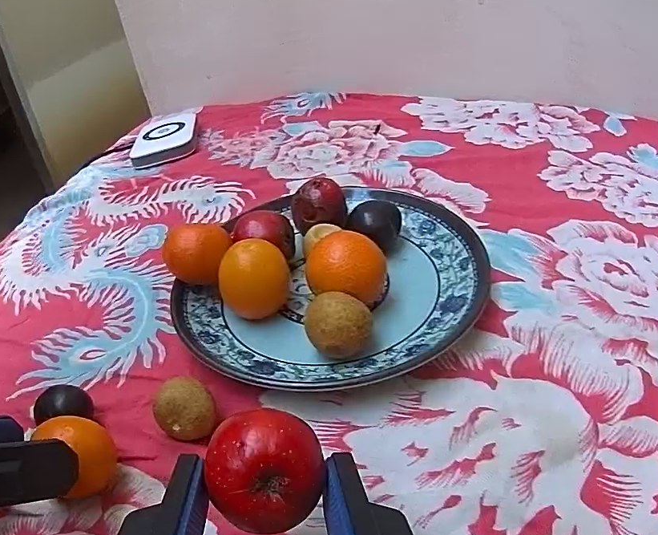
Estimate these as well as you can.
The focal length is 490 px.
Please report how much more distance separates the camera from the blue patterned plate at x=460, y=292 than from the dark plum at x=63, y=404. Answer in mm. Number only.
43
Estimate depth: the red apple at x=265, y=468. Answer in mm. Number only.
100
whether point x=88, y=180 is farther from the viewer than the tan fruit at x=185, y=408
Yes.
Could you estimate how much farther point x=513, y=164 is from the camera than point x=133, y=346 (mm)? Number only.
112
